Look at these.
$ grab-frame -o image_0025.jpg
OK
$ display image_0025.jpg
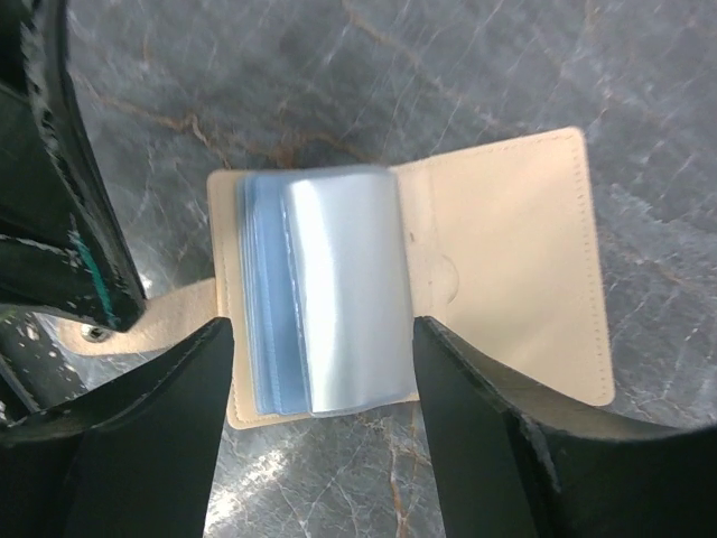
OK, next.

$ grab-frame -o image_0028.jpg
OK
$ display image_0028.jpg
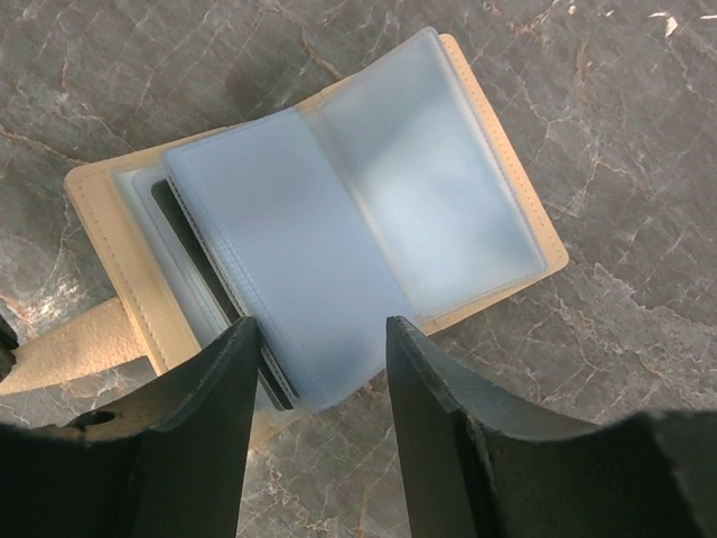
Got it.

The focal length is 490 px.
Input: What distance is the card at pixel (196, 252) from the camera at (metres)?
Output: 0.153 m
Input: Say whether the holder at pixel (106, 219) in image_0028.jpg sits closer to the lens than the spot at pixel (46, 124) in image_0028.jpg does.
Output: Yes
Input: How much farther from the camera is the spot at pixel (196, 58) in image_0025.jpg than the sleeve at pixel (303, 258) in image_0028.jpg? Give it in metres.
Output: 0.060 m
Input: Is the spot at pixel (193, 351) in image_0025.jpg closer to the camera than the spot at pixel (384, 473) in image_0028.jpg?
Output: Yes
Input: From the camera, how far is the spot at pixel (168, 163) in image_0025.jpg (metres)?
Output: 0.216 m
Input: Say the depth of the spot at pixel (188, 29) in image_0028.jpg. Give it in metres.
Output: 0.186 m
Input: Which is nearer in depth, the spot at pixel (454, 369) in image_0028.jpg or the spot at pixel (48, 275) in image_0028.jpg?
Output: The spot at pixel (454, 369) in image_0028.jpg
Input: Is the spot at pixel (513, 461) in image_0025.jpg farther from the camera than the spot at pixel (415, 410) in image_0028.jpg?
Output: No
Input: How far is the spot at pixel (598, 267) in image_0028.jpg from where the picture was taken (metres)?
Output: 0.202 m
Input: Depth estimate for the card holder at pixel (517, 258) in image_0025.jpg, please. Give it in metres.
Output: 0.219 m
